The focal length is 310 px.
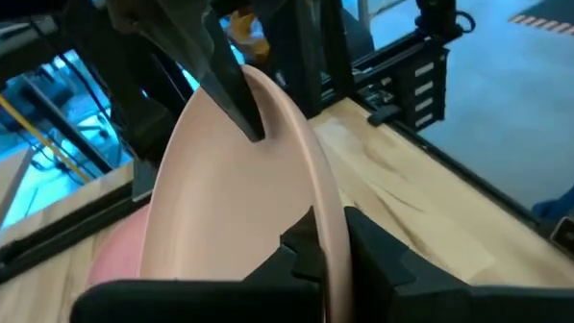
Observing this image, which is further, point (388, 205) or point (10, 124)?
point (10, 124)

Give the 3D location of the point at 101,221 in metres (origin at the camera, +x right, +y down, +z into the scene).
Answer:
(-0.342, 0.111, 0.577)

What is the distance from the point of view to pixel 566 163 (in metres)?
1.096

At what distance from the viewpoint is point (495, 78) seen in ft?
5.072

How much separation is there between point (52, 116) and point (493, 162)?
2.341m

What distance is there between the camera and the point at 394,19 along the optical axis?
2.276 metres

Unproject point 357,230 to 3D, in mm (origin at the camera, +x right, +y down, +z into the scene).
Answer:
(19, 19, 83)

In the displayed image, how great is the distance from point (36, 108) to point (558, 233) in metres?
2.327

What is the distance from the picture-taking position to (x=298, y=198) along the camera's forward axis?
0.123 meters

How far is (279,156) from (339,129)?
1.405 ft

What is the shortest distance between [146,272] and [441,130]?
4.827 feet

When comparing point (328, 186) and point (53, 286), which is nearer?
point (328, 186)

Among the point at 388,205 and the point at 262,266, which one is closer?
the point at 262,266

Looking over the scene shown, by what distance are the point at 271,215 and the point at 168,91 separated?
0.776 metres

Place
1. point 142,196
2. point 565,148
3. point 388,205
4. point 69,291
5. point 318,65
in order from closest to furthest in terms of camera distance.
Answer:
point 318,65 < point 388,205 < point 69,291 < point 142,196 < point 565,148

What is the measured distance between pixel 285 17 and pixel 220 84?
0.156 feet

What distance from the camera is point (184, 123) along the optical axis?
19.3cm

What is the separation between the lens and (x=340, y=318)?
0.070 m

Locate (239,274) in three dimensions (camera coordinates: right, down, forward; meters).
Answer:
(-0.024, 0.058, 0.159)

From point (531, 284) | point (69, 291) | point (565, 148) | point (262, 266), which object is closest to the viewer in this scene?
point (262, 266)

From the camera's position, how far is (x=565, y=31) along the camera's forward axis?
1.625 m

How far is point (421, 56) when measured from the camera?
614 millimetres

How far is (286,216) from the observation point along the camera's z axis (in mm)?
132
